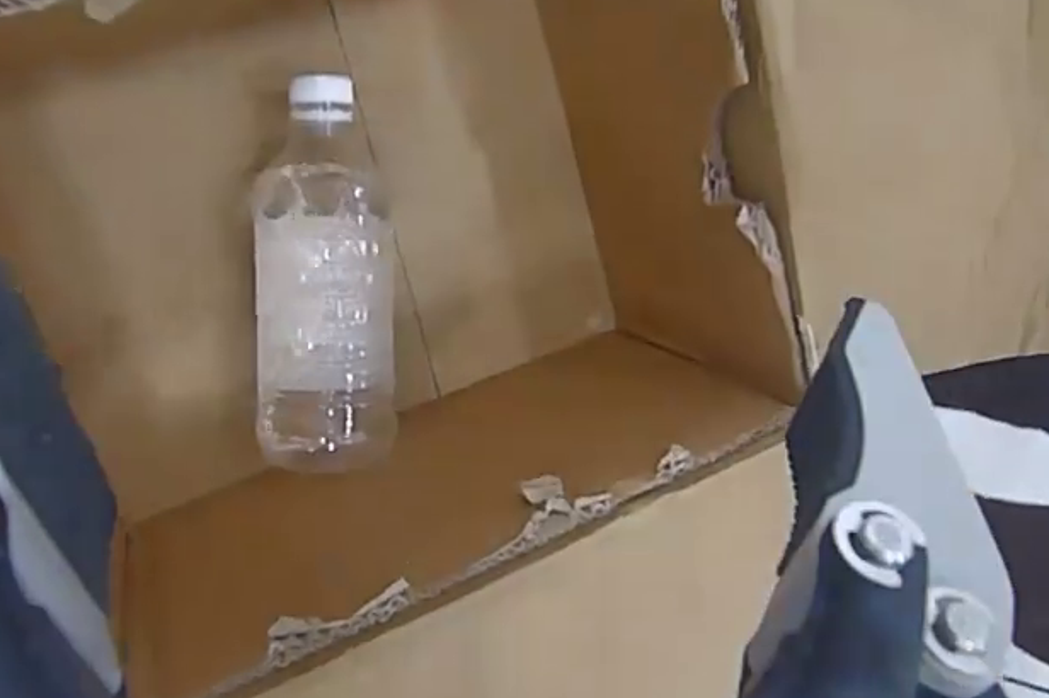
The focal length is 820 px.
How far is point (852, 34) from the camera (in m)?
0.301
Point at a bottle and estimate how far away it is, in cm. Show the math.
Position in the image: (326, 257)
Edge pixels: (319, 75), (329, 470)
Apparent span = sqrt((329 - 319)^2 + (470 - 75)^2) = 395 px
Actual span: about 17.7 cm
Distance = focal length * actual span / apparent span = 820 * 17.7 / 395 = 36.7 cm
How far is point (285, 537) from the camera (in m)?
0.351
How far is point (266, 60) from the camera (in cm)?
39.9
